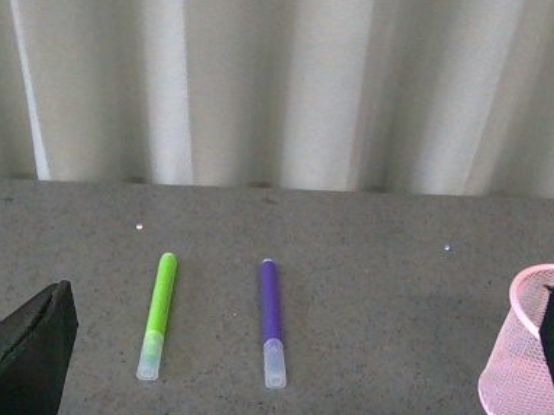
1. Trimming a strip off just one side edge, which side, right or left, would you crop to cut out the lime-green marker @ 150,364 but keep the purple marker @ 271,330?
left
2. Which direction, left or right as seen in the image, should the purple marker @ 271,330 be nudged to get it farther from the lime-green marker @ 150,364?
right
